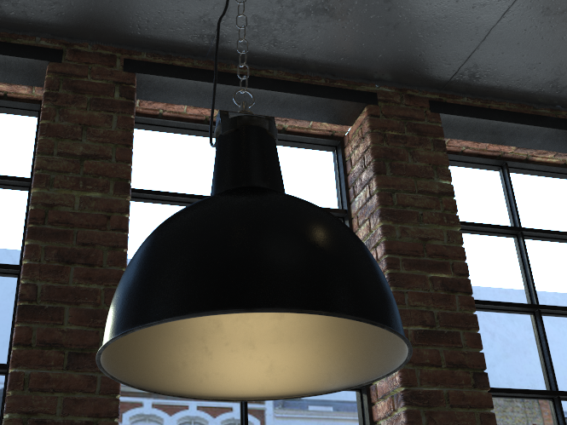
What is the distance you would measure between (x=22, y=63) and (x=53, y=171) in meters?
0.47

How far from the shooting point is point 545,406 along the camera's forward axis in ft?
9.55

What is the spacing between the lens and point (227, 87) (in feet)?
9.16

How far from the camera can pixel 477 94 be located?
3.14 m

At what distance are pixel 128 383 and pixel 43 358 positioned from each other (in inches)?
34.2

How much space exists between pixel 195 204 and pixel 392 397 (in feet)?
4.91

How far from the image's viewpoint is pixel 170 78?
8.94 feet

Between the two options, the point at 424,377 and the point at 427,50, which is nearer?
the point at 424,377

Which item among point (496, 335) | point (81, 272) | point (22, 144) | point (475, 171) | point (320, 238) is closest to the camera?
point (320, 238)

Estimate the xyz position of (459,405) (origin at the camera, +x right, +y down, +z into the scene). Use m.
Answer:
(0.56, 0.62, 2.47)

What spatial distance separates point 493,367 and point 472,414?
1.60 ft

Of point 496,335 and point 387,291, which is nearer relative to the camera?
point 387,291

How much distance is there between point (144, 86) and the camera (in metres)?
2.76

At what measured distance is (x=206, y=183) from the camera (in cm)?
290

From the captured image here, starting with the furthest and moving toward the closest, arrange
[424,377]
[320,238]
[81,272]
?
[424,377] → [81,272] → [320,238]

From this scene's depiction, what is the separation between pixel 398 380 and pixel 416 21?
125 centimetres

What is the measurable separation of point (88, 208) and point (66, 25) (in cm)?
70

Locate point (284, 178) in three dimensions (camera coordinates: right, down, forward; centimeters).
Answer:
(0, -14, 303)

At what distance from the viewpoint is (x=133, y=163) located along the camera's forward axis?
2844 mm

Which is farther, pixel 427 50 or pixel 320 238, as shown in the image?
pixel 427 50

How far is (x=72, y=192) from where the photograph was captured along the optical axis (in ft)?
7.89

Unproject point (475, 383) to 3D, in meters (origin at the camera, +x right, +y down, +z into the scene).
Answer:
(0.63, 0.56, 2.53)

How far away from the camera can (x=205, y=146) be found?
298 centimetres
